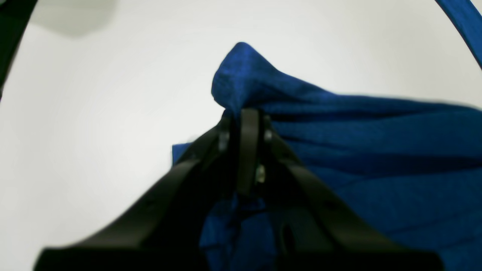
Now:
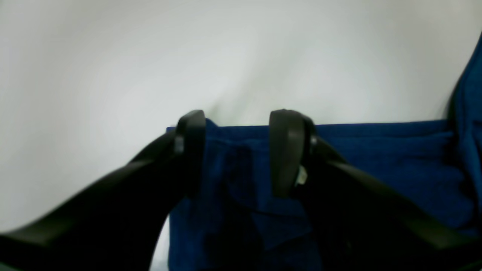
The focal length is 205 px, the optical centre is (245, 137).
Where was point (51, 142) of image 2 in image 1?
[70, 181]
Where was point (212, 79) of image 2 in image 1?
[209, 119]
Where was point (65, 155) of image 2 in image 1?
[81, 192]
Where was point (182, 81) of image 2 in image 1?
[184, 122]
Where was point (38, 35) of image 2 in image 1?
[67, 93]
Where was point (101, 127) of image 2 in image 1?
[114, 166]
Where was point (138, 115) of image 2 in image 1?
[146, 153]
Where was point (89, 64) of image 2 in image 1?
[106, 113]
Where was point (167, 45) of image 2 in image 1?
[172, 94]
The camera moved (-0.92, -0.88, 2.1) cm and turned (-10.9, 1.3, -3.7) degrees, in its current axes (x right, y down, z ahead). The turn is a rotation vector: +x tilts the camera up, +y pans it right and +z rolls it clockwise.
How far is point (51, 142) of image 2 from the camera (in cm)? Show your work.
Same point in image 1: (70, 181)
Lens distortion: small
Corrected for the turn = (70, 181) rotated by (10.9, -1.3, 3.7) degrees = (64, 130)
Parallax in x = 64 − 51 = 13 px
Pixels from centre = 64 − 245 = -181 px
Depth = (focal length × move right − pixels from centre × move ahead) / parallax = (205 × (-0.92) − (-181) × 2.1) / 13 = (-188.6 − (-380.1)) / 13 = 191.5 / 13 = 14.7 cm
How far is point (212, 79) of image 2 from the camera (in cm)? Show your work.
Same point in image 1: (209, 119)
Lens distortion: small
Corrected for the turn = (209, 119) rotated by (10.9, -1.3, 3.7) degrees = (205, 76)
Parallax in x = 205 − 212 = -7 px, too small to triangulate
Depth ≈ 16.9 cm
